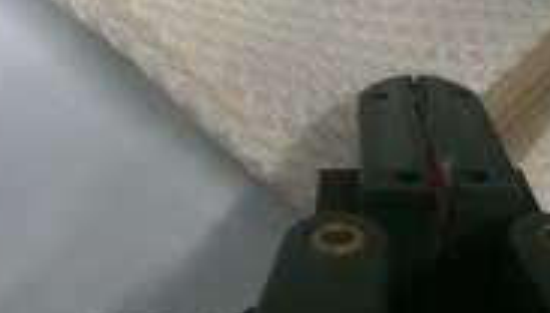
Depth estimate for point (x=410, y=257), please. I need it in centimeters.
The camera sees point (x=410, y=257) at a depth of 8 cm.
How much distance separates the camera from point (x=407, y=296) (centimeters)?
Point (x=407, y=296) lies at roughly 8 cm from the camera.
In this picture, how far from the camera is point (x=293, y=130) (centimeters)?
Looking through the camera, point (x=293, y=130) is about 11 cm away.
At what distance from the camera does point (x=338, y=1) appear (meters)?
Point (x=338, y=1) sits 0.12 m from the camera.
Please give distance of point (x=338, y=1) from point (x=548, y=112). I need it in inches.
Between point (x=338, y=1) and point (x=548, y=112), the distance is 2 in.
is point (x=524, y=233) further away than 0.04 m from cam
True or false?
True
